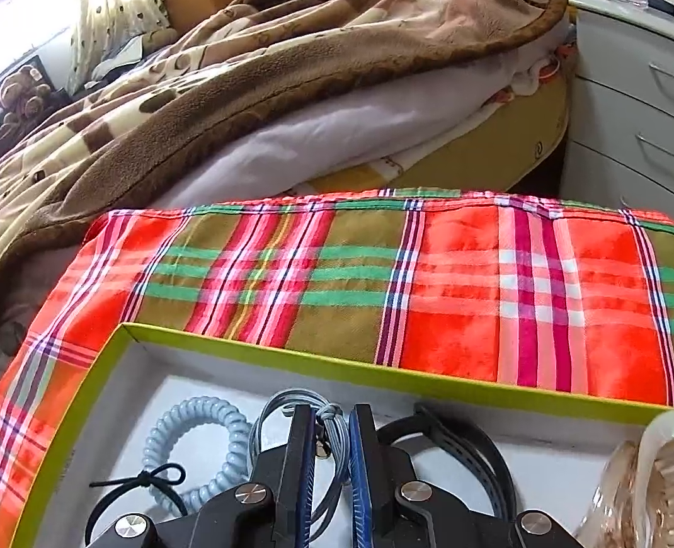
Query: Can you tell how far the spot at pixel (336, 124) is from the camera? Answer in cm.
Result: 41.9 centimeters
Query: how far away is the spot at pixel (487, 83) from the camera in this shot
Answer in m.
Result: 0.489 meters
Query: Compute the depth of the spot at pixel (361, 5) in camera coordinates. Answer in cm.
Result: 77.5 centimeters
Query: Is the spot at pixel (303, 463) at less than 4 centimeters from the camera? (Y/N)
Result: N
